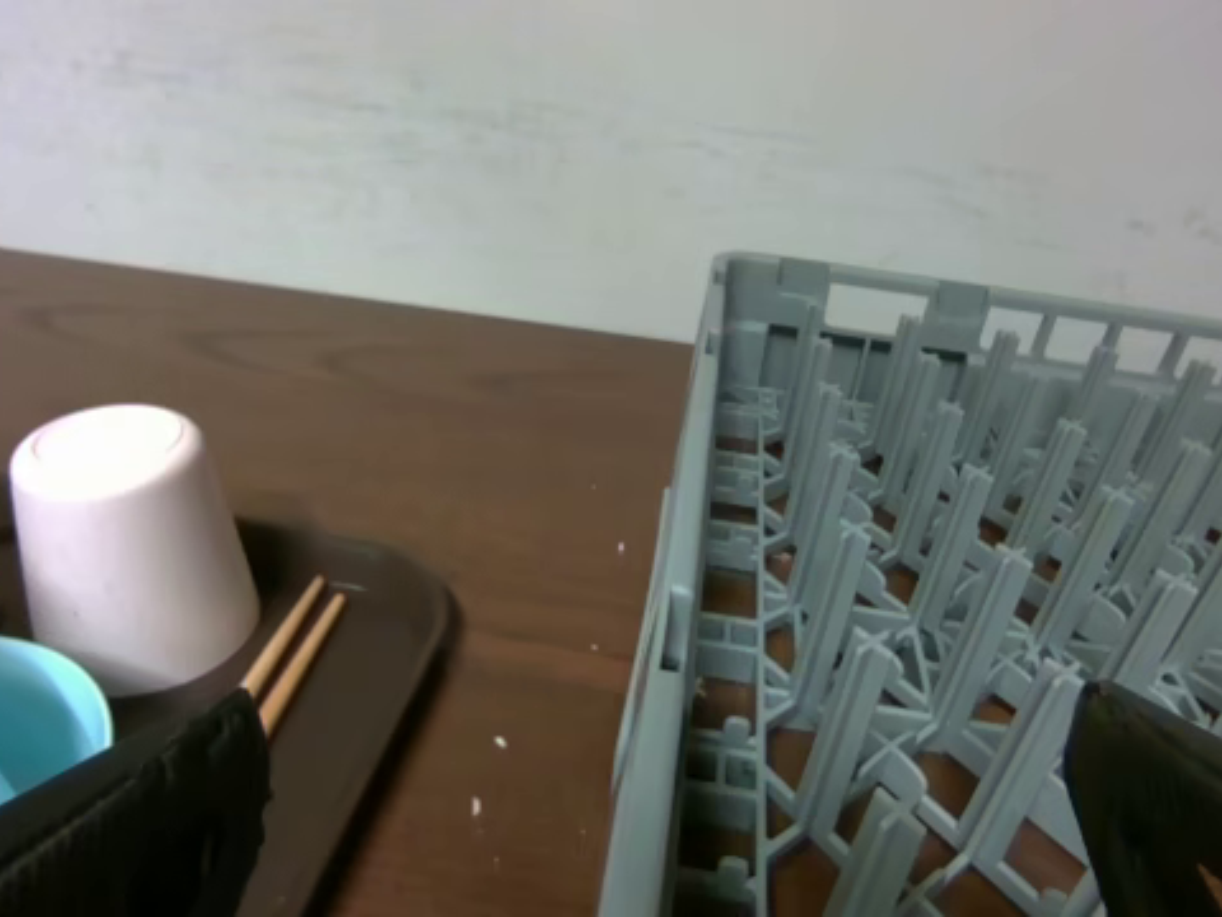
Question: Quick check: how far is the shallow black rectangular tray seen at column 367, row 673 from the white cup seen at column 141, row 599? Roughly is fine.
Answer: 8 cm

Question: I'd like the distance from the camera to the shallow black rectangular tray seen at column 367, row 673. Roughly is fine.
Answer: 31 cm

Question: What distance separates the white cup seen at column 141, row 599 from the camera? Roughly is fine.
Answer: 27 cm

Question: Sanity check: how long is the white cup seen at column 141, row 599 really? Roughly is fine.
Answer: 10 cm

